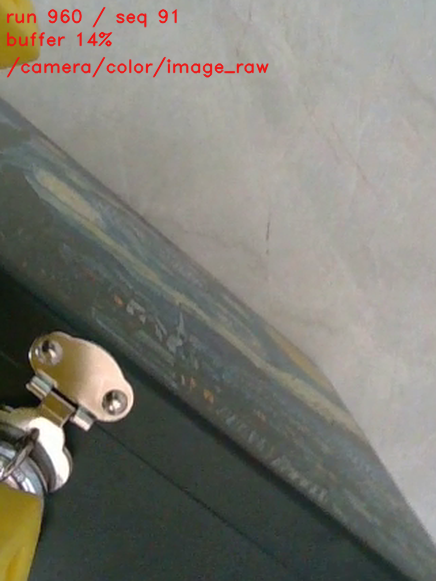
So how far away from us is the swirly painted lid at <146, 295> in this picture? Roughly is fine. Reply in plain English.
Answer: That's 15cm.
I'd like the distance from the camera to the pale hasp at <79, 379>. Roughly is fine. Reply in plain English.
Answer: Depth: 11cm.
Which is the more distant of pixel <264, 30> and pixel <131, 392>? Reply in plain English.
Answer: I'd go with pixel <264, 30>.
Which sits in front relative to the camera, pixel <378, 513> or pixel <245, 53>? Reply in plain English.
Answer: Pretty sure it's pixel <378, 513>.
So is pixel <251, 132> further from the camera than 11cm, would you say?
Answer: Yes
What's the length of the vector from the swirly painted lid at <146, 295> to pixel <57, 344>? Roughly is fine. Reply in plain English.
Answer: ~5cm
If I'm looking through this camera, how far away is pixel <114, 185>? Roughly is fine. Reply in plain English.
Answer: The depth is 27cm.
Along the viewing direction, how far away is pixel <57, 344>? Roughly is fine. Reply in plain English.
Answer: The camera is 11cm from pixel <57, 344>.
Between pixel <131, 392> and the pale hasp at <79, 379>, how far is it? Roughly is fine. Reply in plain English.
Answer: Straight line: 1cm.
